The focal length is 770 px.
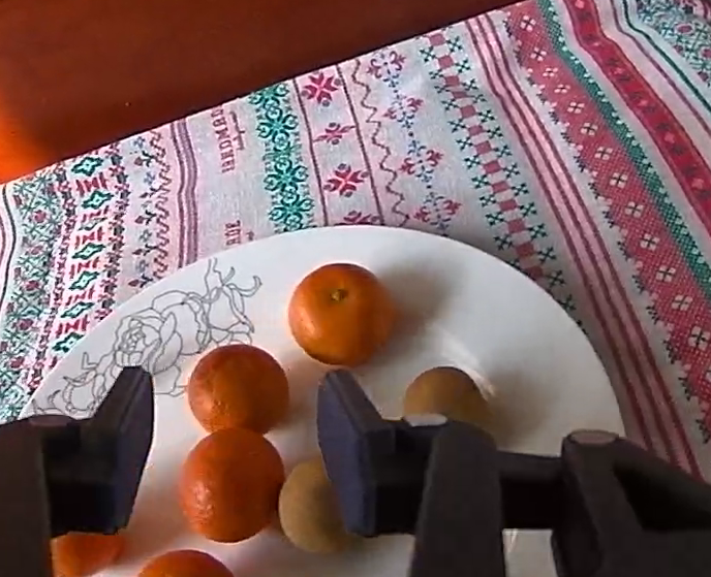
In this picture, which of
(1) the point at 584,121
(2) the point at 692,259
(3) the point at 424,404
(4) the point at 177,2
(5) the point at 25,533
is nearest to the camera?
(5) the point at 25,533

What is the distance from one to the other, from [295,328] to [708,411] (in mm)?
130

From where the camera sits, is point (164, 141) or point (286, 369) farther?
point (164, 141)

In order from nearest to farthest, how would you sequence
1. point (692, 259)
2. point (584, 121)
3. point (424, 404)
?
point (424, 404) → point (692, 259) → point (584, 121)

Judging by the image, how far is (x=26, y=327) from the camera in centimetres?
31.1

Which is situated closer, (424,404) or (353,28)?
(424,404)

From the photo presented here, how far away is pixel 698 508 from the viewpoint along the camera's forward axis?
7.6 centimetres

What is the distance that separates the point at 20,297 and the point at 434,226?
18.6 centimetres

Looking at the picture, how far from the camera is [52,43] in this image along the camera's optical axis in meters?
0.329

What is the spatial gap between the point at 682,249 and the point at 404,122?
0.131m

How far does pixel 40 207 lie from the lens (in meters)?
0.353

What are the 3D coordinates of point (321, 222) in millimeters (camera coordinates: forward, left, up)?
(303, 13, 26)

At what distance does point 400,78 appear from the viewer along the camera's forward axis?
0.337 meters

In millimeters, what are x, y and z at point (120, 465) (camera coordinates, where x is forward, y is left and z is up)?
(99, 31, -25)

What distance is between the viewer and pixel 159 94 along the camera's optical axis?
14.00 inches

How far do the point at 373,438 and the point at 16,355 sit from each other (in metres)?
0.245

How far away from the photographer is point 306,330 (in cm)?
24.1

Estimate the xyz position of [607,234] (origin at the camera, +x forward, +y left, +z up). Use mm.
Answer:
(257, -88, 17)

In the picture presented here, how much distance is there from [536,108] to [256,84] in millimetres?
135

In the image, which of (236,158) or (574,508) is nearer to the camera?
(574,508)

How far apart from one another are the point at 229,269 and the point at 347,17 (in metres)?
0.136

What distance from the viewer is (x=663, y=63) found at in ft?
0.972

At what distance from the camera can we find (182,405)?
0.847 feet
